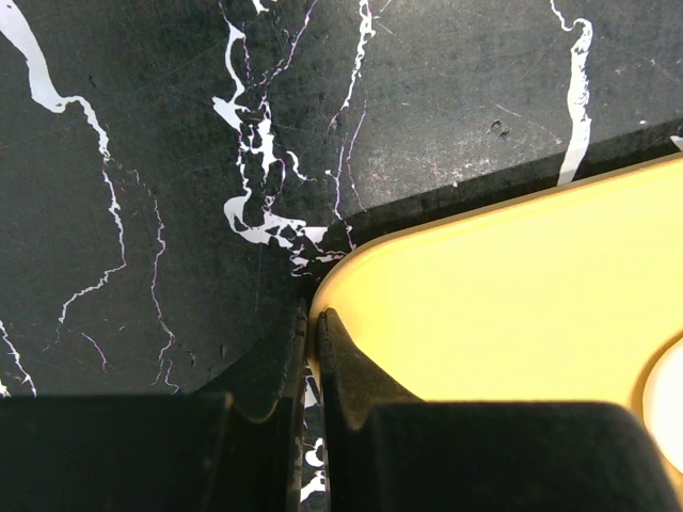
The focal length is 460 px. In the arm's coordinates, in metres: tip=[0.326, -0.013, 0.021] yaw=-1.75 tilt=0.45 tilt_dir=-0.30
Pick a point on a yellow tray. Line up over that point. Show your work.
Yellow tray: pixel (524, 301)
Going straight down, the gripper lands at: (311, 310)
Error right in the image ≈ 0.071 m
Error up in the image ≈ 0.002 m
Image right, in the arm's axes = (cos(yaw), sin(yaw)) = (cos(-1.75), sin(-1.75)) = (-0.178, -0.984)
Image up, in the arm's axes = (-sin(yaw), cos(yaw)) = (0.984, -0.178)
Move = error right * image right + error up * image up = 0.071 * (-0.178, -0.984) + 0.002 * (0.984, -0.178) = (-0.011, -0.070) m
New position = tip + move = (0.326, -0.013) + (-0.011, -0.070) = (0.315, -0.083) m
Length of the move = sqrt((-0.011)^2 + (-0.070)^2) = 0.071 m
Lined up to begin with (within 0.02 m)? 0.071 >= 0.02, so no
